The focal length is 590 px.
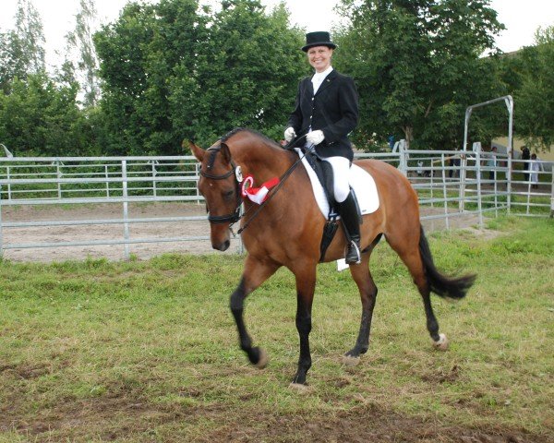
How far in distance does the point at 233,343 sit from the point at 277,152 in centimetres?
205

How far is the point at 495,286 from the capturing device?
7.94 metres

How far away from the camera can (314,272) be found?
477cm

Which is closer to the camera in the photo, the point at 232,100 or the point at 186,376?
the point at 186,376

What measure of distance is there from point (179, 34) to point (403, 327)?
19.2 metres

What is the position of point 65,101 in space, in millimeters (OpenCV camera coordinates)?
(-9766, -5510, 27062)

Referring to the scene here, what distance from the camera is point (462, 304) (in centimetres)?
713

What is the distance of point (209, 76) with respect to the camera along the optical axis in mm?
22406

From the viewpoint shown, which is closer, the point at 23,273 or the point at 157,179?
the point at 23,273

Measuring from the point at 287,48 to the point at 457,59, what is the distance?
24.4 ft

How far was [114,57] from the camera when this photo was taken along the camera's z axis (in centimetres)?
2369

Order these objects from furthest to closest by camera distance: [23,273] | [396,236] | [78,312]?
1. [23,273]
2. [78,312]
3. [396,236]

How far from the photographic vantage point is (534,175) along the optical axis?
20.8 m

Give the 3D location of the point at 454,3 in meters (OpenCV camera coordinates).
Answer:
(7.60, -9.34, 25.11)

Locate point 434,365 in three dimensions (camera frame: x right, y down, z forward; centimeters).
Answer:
(135, 124, 504)

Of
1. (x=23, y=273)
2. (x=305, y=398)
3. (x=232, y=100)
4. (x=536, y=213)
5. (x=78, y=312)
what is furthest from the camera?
(x=232, y=100)

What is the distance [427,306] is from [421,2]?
2326 centimetres

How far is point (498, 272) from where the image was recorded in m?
8.88

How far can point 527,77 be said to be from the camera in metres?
24.6

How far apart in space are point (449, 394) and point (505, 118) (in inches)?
931

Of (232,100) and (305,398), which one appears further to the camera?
(232,100)

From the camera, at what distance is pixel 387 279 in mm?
8672

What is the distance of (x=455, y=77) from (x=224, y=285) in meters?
19.8
